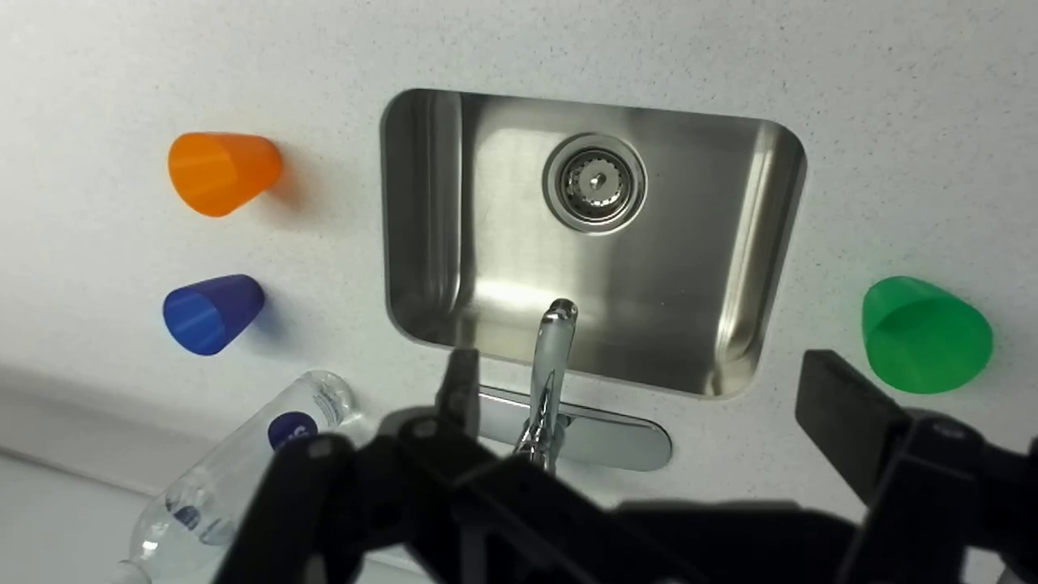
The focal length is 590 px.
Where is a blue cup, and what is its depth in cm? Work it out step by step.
Pixel: (213, 313)
Endpoints: (206, 279), (226, 347)
Span in the image = √((226 - 206)² + (347 - 279)²) = 71 px
Real span ≈ 7.4 cm
Distance from the camera = focal length · real span / span in the image = 590 · 7.4 / 71 = 61.5 cm
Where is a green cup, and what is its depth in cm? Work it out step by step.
Pixel: (925, 334)
Endpoints: (928, 282), (928, 393)
Span in the image = 393 - 282 = 111 px
Real span ≈ 8.5 cm
Distance from the camera = focal length · real span / span in the image = 590 · 8.5 / 111 = 45.2 cm
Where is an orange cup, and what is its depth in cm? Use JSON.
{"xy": [223, 173], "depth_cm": 54.3}
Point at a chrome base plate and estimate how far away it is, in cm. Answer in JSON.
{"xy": [617, 442], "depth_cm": 62.8}
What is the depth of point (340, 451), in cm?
10.8
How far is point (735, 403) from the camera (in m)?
0.580
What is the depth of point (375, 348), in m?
0.668
